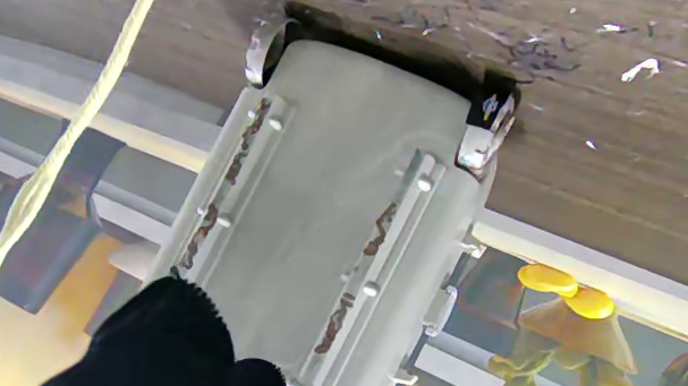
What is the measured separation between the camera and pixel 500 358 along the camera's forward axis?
0.547 metres

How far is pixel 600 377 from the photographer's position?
1.686 feet

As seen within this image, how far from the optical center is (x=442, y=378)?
555 mm

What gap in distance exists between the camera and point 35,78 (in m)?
0.956

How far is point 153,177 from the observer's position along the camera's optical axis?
79.8 centimetres

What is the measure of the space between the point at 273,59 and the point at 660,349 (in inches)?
15.54

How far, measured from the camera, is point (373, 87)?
432 mm

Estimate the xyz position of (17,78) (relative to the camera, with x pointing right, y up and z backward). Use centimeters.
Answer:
(-48.9, 16.7, -96.7)

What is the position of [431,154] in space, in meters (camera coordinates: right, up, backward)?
(0.056, 0.023, -0.411)

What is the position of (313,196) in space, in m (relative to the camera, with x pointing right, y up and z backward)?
(-0.020, -0.004, -0.410)

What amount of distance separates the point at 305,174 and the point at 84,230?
0.485 meters

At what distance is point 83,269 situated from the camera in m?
0.762

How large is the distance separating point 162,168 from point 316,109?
42.5cm

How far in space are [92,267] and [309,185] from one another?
462mm

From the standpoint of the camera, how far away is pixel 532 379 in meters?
0.530

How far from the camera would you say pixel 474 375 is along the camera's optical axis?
547 millimetres
